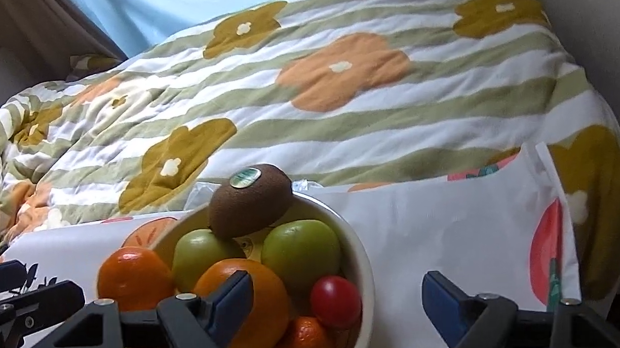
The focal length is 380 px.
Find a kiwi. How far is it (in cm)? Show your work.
Pixel: (251, 207)
Endpoints: (213, 232), (285, 174)
Size in the image = √((285 - 213)² + (232 - 174)²) = 92 px
True size ≈ 6.6 cm
Depth = focal length · true size / size in the image = 380 · 6.6 / 92 = 27.3 cm
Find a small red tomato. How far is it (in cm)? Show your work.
Pixel: (336, 295)
Endpoints: (309, 302), (361, 302)
Size in the image = 361 - 309 = 52 px
True size ≈ 3.1 cm
Depth = focal length · true size / size in the image = 380 · 3.1 / 52 = 22.7 cm
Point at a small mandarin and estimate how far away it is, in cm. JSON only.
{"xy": [304, 341], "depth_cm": 20.2}
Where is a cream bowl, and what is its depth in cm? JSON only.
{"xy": [361, 262], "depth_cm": 23.1}
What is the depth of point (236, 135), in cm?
72.2
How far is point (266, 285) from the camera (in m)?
0.20
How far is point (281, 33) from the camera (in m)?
0.98
